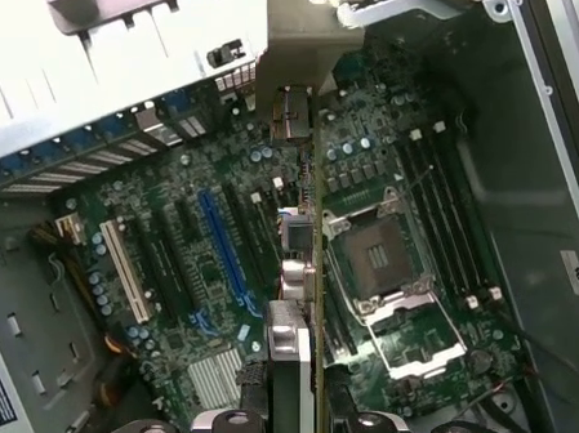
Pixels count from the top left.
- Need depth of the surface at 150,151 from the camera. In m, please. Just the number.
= 0.387
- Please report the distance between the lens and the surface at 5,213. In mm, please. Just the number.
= 328
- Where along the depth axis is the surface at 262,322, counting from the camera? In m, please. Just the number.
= 0.418
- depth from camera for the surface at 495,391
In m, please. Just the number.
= 0.439
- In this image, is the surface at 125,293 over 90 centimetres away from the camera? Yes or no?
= no
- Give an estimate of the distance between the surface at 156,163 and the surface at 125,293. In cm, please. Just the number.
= 10.8
